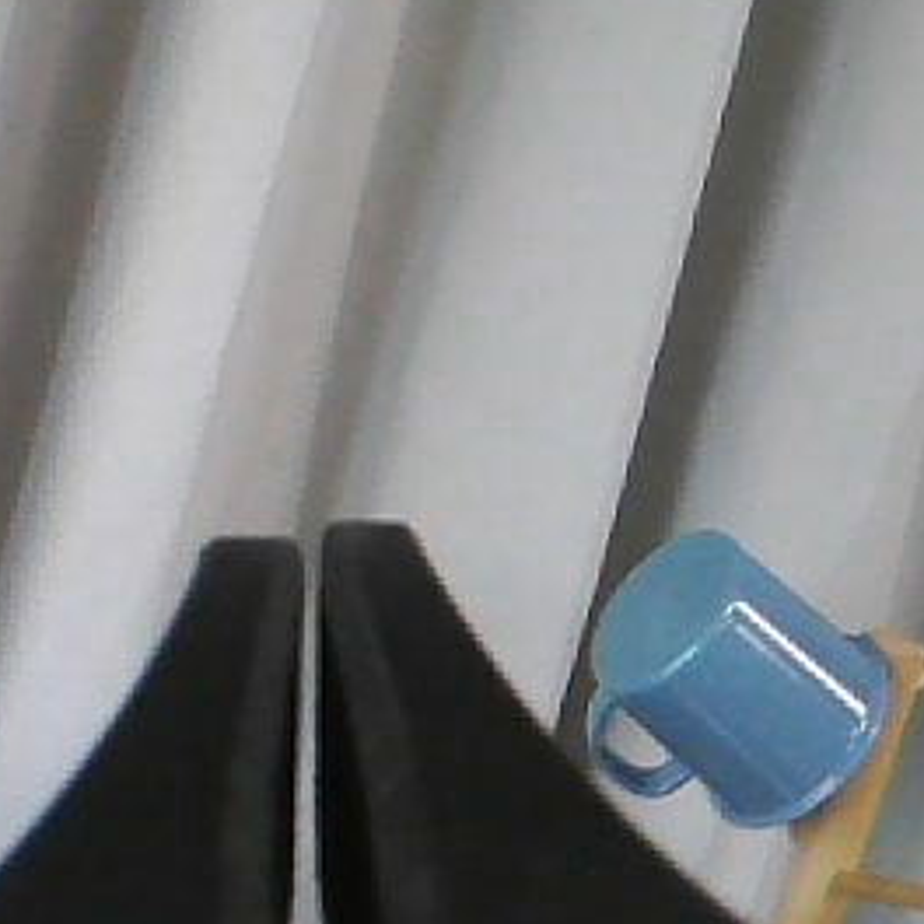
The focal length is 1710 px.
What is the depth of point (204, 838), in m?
0.076
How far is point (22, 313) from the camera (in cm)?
65.5
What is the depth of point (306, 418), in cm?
68.0
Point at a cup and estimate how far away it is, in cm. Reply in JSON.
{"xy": [757, 698], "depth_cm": 54.8}
